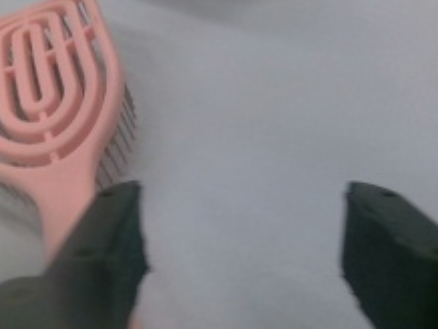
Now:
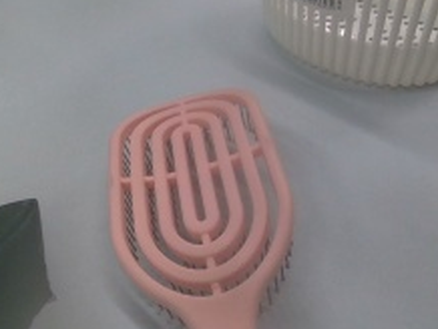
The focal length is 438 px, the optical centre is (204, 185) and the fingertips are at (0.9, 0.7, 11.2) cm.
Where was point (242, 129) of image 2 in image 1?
[77, 18]
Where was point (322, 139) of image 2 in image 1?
[173, 36]
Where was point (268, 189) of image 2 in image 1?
[99, 64]
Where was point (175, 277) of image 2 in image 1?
[14, 154]
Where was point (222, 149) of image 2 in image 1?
[58, 38]
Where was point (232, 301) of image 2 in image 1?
[70, 165]
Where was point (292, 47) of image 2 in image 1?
out of view
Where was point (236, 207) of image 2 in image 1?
[70, 84]
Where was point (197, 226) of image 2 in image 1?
[34, 106]
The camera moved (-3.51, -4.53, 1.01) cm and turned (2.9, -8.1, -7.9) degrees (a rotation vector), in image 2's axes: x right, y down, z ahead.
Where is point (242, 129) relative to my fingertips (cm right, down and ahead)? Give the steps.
Same point in image 1: (77, 18)
Lens distortion: small
Corrected for the turn = (77, 18) rotated by (-2.9, 8.1, 7.9) degrees = (165, 36)
Parallax in y = 36 - 129 = -93 px
Pixels from centre = 36 - 185 = -149 px
Depth = (focal length * move down - pixels from centre * move ahead) / parallax = (438 * (-4.53) - (-149) * 1.01) / (-93) = (-1984.14 - (-150.49)) / (-93) = -1833.65 / (-93) = 19.7 cm
Right of the camera = (x - centre x) * depth / focal length = (242 - 204) * 19.7 / 438 = 1.7 cm
Down from the camera = (y - centre y) * depth / focal length = (129 - 185) * 19.7 / 438 = -2.5 cm
From the fingertips = (right, down, depth) - fingertips = (1.7, -2.5, 19.7) - (0.9, 0.7, 11.2) = (0.8, -3.2, 8.5) cm
Between the fingers? no
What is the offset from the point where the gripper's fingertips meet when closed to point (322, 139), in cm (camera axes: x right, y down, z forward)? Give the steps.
Same point in image 1: (173, 36)
Lens distortion: small
Corrected for the turn = (173, 36) rotated by (-2.9, 8.1, 7.9) degrees = (254, 61)
Parallax in y = 61 - 139 = -78 px
Pixels from centre = 61 - 185 = -124 px
Depth = (focal length * move down - pixels from centre * move ahead) / parallax = (438 * (-4.53) - (-124) * 1.01) / (-78) = (-1984.14 - (-125.24)) / (-78) = -1858.9 / (-78) = 23.8 cm
Right of the camera = (x - centre x) * depth / focal length = (322 - 204) * 23.8 / 438 = 6.4 cm
Down from the camera = (y - centre y) * depth / focal length = (139 - 185) * 23.8 / 438 = -2.5 cm
From the fingertips = (right, down, depth) - fingertips = (6.4, -2.5, 23.8) - (0.9, 0.7, 11.2) = (5.5, -3.2, 12.6) cm
Between the fingers? no
